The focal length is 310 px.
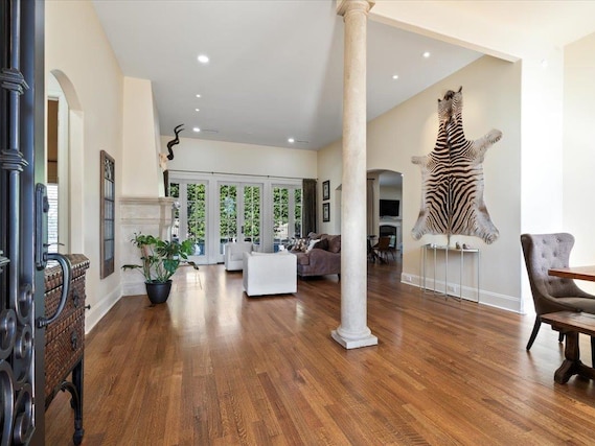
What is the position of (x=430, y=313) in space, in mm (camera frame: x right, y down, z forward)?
(1686, 1154, 3863)

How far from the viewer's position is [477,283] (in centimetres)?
440

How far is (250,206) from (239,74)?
487 cm

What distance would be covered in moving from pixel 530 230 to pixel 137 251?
5.68 metres

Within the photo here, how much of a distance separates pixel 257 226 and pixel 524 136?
702 centimetres

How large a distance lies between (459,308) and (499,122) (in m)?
2.57

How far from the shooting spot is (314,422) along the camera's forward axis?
1.80 metres

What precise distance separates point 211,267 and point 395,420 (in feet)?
22.9

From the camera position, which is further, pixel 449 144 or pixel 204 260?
pixel 204 260

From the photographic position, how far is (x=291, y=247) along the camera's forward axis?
821 centimetres

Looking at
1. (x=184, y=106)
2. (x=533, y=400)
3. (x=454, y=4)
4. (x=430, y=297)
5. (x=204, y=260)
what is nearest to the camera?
(x=533, y=400)

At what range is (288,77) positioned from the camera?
4935 mm

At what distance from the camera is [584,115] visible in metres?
3.91

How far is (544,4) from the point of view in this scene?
3302 millimetres

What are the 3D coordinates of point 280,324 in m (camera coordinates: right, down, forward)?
(-0.19, 1.16, 3.54)

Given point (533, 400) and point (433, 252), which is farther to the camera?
point (433, 252)

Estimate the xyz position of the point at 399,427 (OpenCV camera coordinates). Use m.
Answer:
(0.58, 1.17, 1.74)

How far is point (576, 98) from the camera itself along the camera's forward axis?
157 inches

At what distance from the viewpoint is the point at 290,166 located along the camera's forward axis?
962 cm

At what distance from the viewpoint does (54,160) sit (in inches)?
174

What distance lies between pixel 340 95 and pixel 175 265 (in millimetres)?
3981

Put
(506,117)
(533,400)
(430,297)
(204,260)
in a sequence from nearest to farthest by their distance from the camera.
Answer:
(533,400)
(506,117)
(430,297)
(204,260)
